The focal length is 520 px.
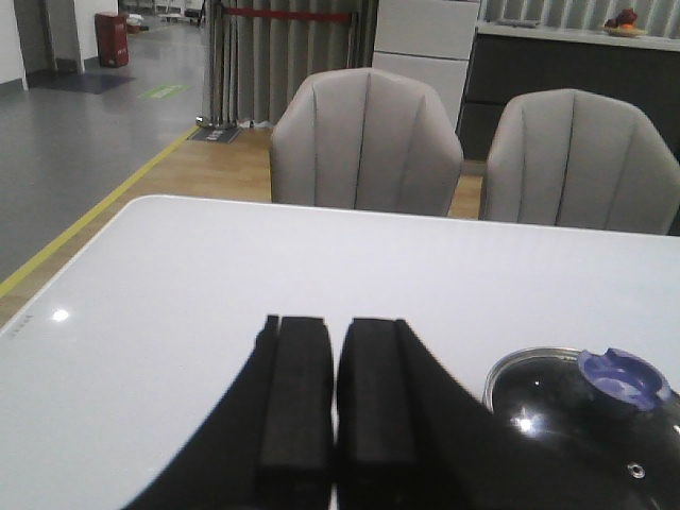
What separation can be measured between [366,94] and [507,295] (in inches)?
31.95

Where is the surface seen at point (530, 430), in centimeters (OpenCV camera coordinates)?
(14.5, 15.2, 40.2)

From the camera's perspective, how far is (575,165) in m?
1.346

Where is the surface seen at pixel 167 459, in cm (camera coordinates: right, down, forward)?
(-14.5, 19.0, 43.8)

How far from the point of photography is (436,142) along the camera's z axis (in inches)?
50.81

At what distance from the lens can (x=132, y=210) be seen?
85.2 centimetres

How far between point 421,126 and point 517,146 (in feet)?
0.789

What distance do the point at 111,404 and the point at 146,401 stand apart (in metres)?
0.030

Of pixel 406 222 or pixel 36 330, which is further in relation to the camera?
pixel 406 222

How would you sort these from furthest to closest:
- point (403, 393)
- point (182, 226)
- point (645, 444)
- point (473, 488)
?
1. point (182, 226)
2. point (645, 444)
3. point (403, 393)
4. point (473, 488)

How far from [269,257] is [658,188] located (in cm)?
101.2

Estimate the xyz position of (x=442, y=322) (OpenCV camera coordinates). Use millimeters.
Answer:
(126, 113, 645)

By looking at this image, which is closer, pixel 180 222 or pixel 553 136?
pixel 180 222

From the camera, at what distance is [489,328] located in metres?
0.642

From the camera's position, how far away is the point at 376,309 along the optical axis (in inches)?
25.98

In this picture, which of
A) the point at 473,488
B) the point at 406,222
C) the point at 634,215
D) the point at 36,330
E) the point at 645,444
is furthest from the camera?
the point at 634,215

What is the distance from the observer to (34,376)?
0.511 metres

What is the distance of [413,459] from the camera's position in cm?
7.4

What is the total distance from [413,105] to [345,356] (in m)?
1.293

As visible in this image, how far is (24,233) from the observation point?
2.233 meters

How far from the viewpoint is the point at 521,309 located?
687 mm

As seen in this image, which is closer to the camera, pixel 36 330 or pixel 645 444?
pixel 645 444
